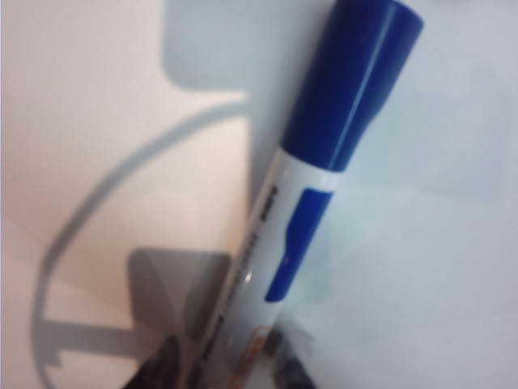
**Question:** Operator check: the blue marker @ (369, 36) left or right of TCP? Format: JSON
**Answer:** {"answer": "right"}

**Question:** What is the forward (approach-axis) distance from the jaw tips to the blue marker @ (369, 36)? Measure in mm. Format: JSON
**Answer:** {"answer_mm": 7}

